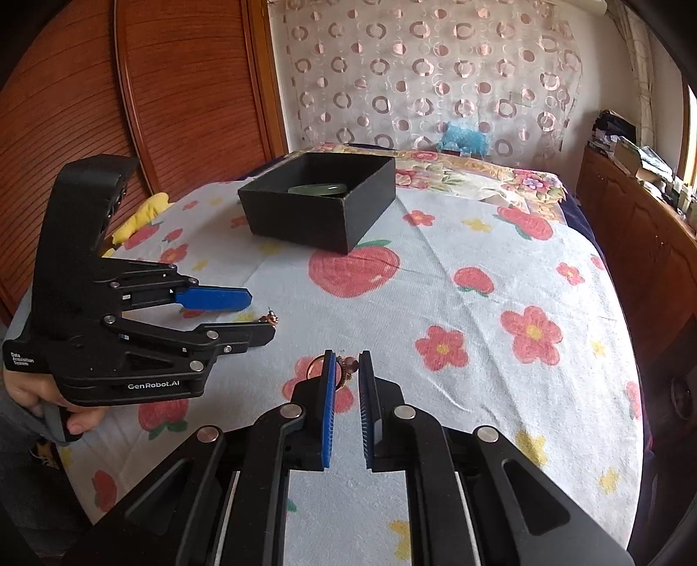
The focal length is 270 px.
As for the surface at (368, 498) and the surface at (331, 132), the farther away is the surface at (331, 132).
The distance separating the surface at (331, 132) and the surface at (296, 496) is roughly 2.36m.
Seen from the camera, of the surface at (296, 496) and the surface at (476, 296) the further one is the surface at (476, 296).
